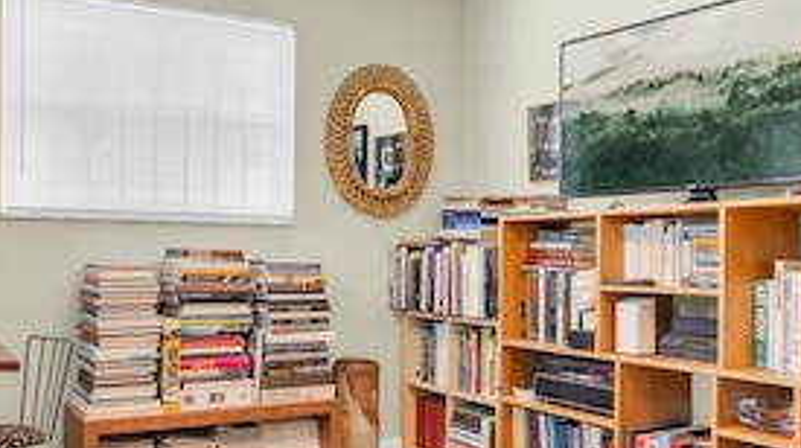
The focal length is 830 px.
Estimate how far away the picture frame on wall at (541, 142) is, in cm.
400.4
